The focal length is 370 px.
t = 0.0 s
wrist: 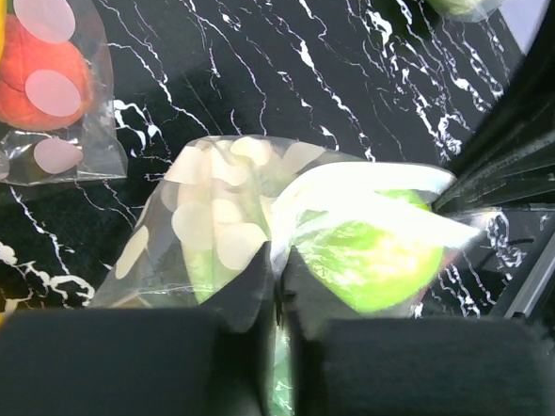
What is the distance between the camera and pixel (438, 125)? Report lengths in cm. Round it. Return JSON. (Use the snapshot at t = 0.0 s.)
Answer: {"value_cm": 44}
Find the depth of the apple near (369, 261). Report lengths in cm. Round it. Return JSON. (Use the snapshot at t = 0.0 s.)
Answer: {"value_cm": 16}
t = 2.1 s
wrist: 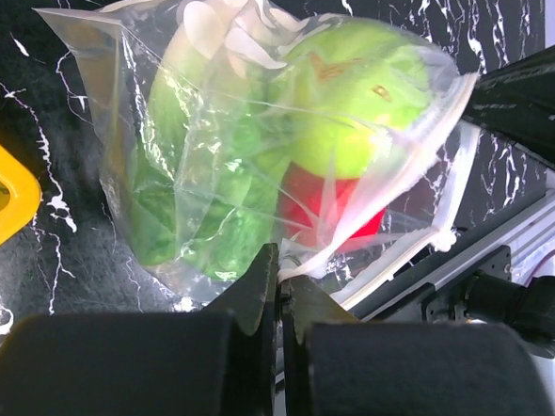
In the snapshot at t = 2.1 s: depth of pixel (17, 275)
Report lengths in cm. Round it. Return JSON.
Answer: {"value_cm": 24}
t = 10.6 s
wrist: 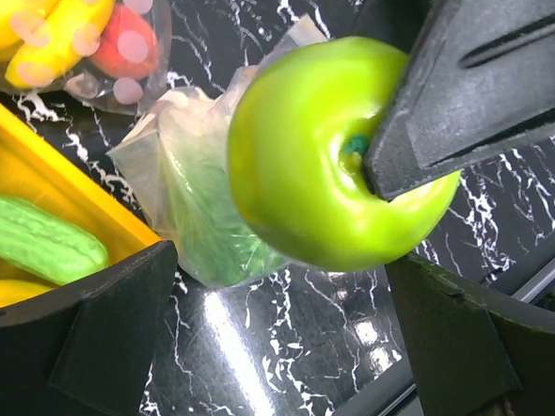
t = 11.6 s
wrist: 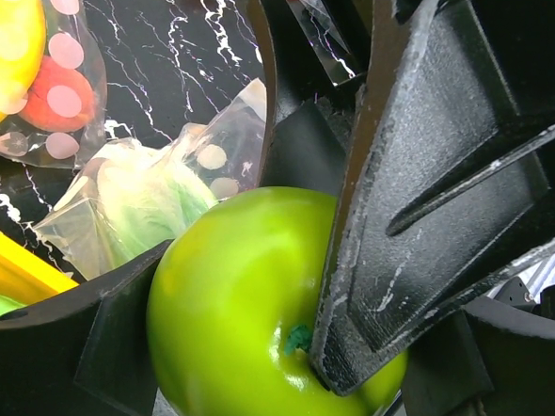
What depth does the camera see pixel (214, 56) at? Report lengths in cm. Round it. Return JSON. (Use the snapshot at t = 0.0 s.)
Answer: {"value_cm": 32}
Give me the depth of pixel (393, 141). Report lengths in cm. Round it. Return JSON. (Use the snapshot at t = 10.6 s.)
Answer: {"value_cm": 9}
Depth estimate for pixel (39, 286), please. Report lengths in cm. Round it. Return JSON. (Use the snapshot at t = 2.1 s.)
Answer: {"value_cm": 24}
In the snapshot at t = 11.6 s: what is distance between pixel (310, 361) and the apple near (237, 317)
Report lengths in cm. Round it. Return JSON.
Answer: {"value_cm": 2}
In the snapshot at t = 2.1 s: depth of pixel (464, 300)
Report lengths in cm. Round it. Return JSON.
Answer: {"value_cm": 49}
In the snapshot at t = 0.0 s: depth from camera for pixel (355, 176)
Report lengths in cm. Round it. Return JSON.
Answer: {"value_cm": 16}
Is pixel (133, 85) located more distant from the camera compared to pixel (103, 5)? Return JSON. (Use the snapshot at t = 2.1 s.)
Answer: {"value": false}
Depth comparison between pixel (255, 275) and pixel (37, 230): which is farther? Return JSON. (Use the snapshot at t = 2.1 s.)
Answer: {"value": "pixel (37, 230)"}
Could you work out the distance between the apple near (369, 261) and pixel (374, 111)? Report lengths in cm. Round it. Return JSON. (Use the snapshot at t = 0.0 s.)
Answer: {"value_cm": 27}
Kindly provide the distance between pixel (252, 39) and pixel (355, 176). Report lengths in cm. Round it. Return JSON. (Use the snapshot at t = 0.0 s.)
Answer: {"value_cm": 24}
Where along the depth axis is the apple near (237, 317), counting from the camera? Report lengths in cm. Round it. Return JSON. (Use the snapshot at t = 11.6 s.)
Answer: {"value_cm": 8}
